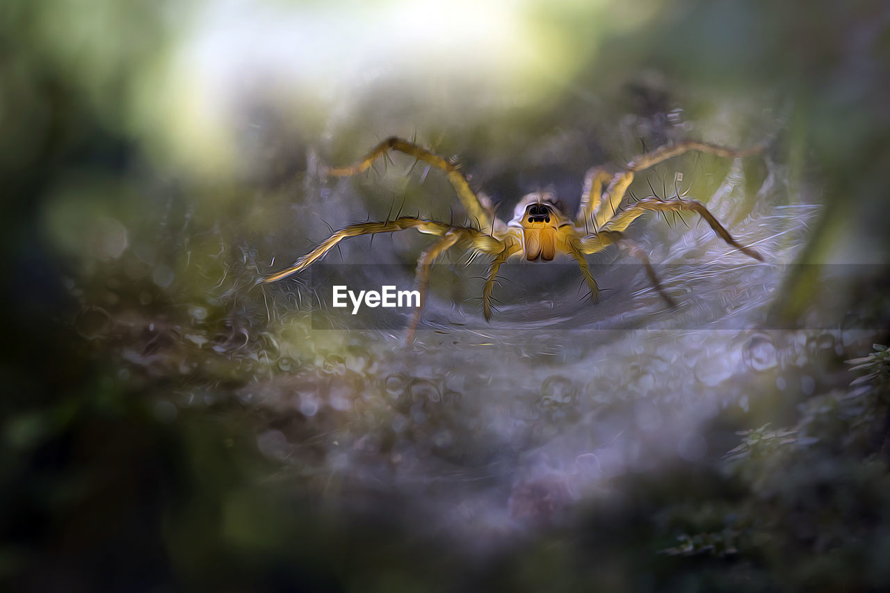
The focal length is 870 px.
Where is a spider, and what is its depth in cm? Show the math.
Position in the image: (530, 218)
Edges: (263, 279), (761, 147)
Apparent size = sqrt((761 - 263)^2 + (279 - 147)^2) = 515 px
Actual size: about 4.2 cm
Distance from the camera = focal length * actual size / apparent size = 870 * 4.2 / 515 = 7.1 cm
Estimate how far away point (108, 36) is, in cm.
6.7
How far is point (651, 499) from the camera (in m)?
0.066
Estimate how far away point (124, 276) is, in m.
0.068
